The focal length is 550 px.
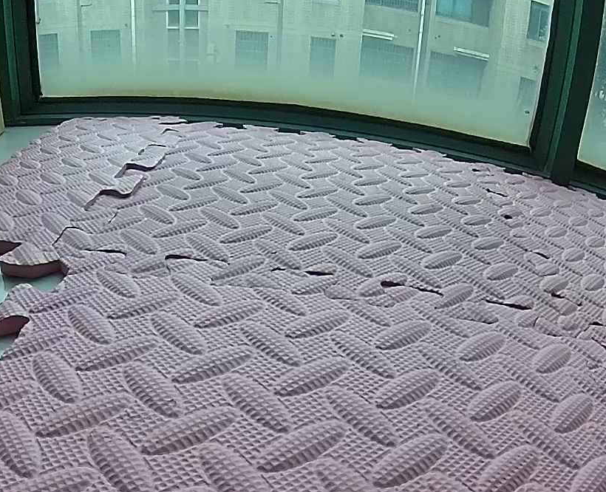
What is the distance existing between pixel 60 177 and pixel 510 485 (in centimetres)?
35.5

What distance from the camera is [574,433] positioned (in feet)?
0.663

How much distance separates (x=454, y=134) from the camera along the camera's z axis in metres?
0.582

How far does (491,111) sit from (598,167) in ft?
0.484

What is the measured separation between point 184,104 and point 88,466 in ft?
1.573

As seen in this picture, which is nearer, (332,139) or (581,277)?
(581,277)

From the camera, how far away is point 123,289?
0.831 feet

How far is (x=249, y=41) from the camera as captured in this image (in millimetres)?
568

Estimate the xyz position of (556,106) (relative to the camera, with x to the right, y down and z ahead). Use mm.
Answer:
(278, -162, 543)

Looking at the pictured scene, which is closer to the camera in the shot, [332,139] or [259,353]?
[259,353]

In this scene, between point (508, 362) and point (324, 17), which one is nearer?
point (508, 362)

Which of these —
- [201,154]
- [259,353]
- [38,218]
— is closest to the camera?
[259,353]

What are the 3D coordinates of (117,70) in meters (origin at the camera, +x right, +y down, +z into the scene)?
(-0.201, -0.211, 0.587)

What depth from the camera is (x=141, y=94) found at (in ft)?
1.962

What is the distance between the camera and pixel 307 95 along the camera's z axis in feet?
1.932

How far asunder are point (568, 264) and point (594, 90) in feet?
1.038

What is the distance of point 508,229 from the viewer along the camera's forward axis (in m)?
0.387

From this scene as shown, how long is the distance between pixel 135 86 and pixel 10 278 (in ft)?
1.248

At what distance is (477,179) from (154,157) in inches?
11.13

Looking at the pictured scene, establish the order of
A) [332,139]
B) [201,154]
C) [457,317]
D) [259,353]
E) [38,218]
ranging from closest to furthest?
[259,353] < [457,317] < [38,218] < [201,154] < [332,139]

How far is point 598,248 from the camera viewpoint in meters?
0.394

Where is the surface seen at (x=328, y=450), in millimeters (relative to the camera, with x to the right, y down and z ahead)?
(10, 69, 178)

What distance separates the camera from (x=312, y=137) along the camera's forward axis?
0.529 metres
